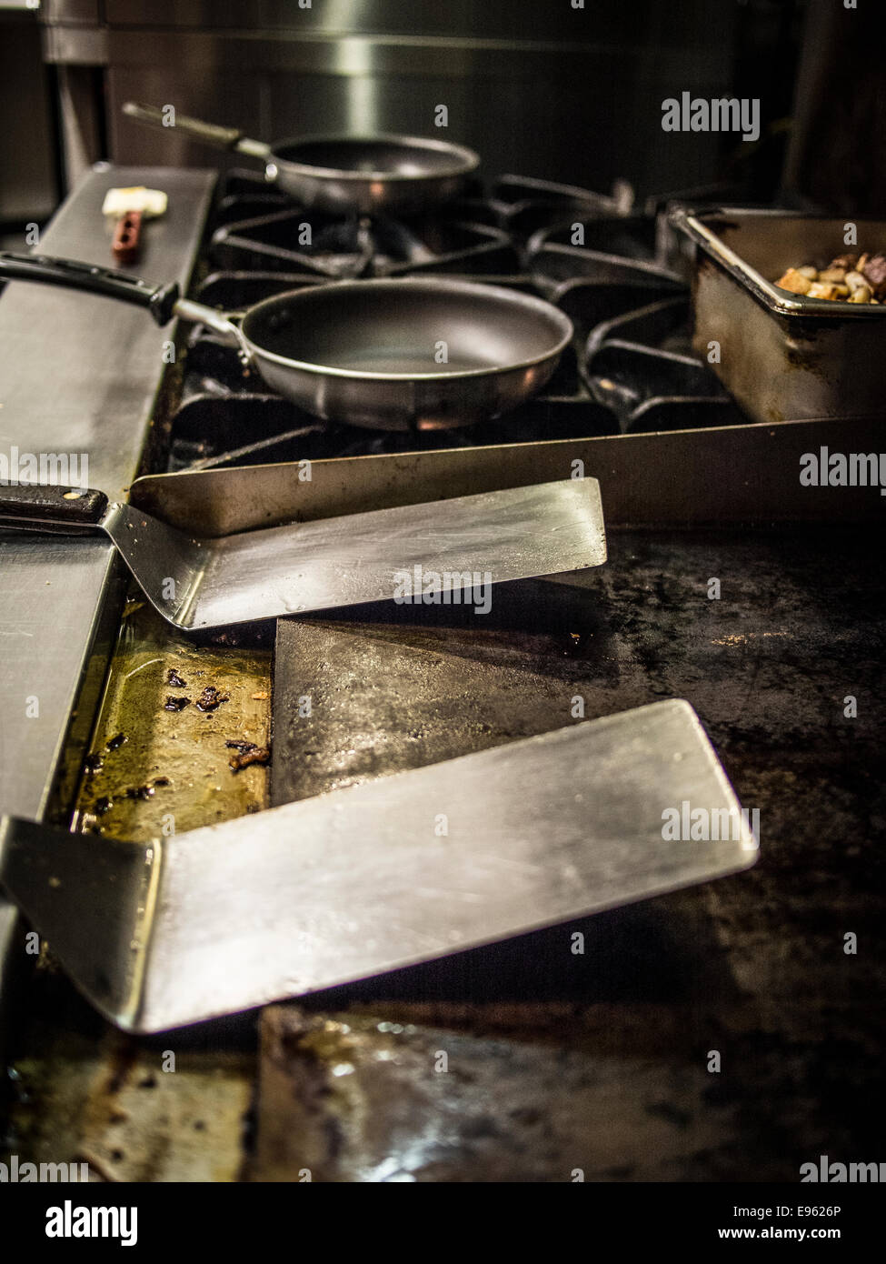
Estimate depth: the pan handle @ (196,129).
~153.7 cm
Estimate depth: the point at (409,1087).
~72.9 cm
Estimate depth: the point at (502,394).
~106.1 cm
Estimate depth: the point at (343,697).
~91.1 cm
